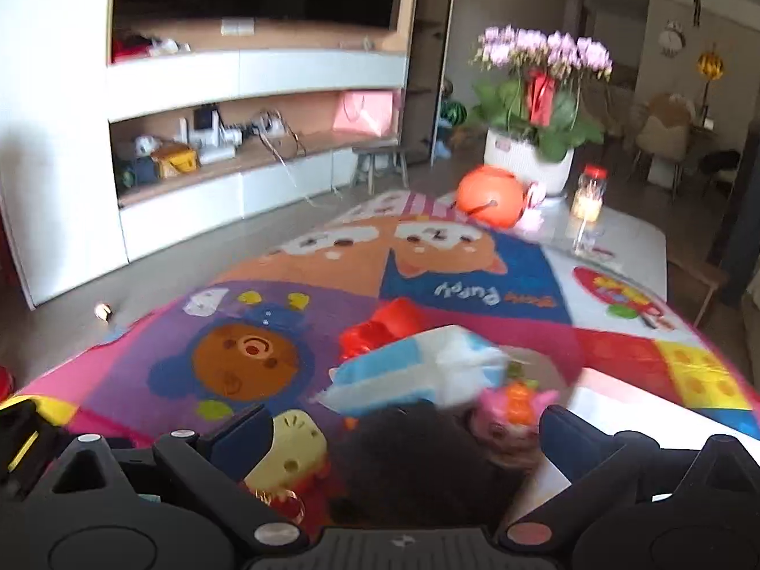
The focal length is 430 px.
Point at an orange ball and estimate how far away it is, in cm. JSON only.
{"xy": [489, 197], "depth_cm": 85.2}
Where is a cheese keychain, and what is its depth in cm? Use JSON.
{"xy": [288, 449], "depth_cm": 23.7}
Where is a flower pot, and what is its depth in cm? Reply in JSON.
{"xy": [536, 102], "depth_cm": 102.4}
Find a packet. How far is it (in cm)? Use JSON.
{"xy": [414, 371], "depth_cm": 24.3}
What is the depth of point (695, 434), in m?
0.23
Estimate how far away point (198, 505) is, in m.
0.06
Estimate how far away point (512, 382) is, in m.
0.25
